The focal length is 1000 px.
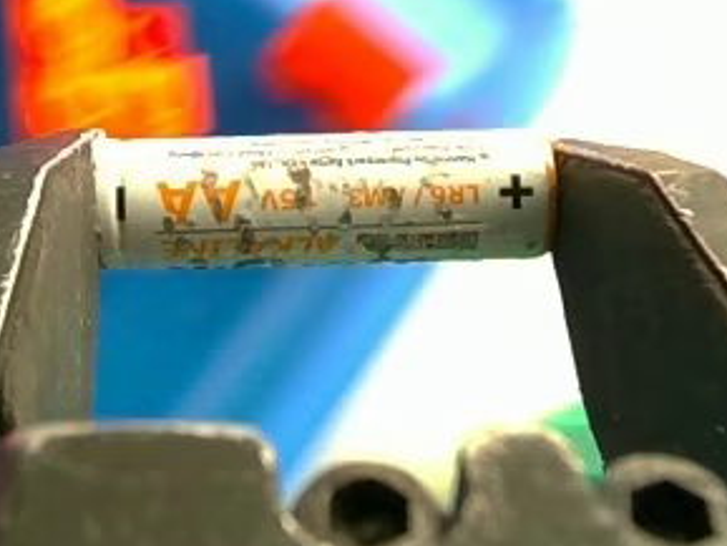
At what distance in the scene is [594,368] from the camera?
0.10m

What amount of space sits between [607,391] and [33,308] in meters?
0.05

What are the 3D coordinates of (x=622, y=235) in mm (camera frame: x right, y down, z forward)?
(22, -4, 90)

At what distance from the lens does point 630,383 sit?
89mm

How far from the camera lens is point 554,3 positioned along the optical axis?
25.3 centimetres

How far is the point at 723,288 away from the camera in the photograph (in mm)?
73

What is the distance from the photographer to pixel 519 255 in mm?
108

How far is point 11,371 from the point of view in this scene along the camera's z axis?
2.51 inches

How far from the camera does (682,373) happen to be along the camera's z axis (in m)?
0.08

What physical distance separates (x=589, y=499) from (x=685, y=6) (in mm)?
244

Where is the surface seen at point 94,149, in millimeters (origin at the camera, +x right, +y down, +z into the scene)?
(-28, -13, 101)

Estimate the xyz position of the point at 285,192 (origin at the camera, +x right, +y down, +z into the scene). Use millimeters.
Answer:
(-8, -8, 103)

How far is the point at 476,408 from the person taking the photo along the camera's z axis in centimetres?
20.9

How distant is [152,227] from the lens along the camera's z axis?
10.2cm

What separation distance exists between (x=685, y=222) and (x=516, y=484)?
2.8 centimetres
